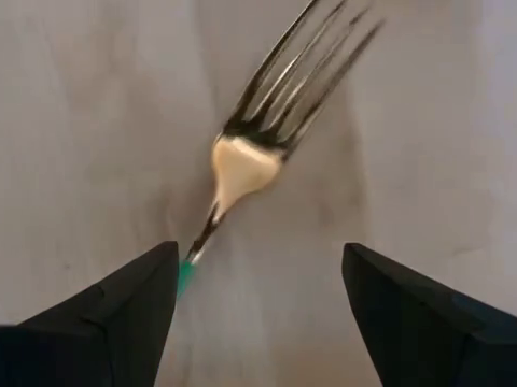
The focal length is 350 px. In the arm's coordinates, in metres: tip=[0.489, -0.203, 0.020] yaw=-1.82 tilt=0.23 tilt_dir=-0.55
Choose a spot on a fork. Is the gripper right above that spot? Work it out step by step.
Fork: at (267, 124)
Going straight down, the gripper lands at: (254, 238)
Offset right in the image: about 0.004 m
Offset up in the image: about 0.041 m
Image right, in the arm's axes = (cos(yaw), sin(yaw)) = (cos(-1.82), sin(-1.82)) = (-0.247, -0.969)
Image up, in the arm's axes = (-sin(yaw), cos(yaw)) = (0.969, -0.247)
Move = offset right * image right + offset up * image up = 0.004 * (-0.247, -0.969) + 0.041 * (0.969, -0.247) = (0.039, -0.014) m
Target = tip + move = (0.489, -0.203) + (0.039, -0.014) = (0.528, -0.217) m
Distance to move = sqrt(0.039^2 + (-0.014)^2) = 0.041 m
Lined up (within 0.02 m)? 0.041 >= 0.02, so no
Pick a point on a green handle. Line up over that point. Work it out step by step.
Green handle: at (186, 269)
Going straight down, the gripper lands at: (254, 238)
Offset right in the image: about -0.025 m
Offset up in the image: about -0.012 m
Image right, in the arm's axes = (cos(yaw), sin(yaw)) = (cos(-1.82), sin(-1.82)) = (-0.247, -0.969)
Image up, in the arm's axes = (-sin(yaw), cos(yaw)) = (0.969, -0.247)
Move = offset right * image right + offset up * image up = -0.025 * (-0.247, -0.969) + (-0.012) * (0.969, -0.247) = (-0.005, 0.027) m
Target = tip + move = (0.489, -0.203) + (-0.005, 0.027) = (0.484, -0.176) m
Distance to move = sqrt((-0.005)^2 + 0.027^2) = 0.027 m
Lined up to begin with (within 0.02 m)? 0.027 >= 0.02, so no
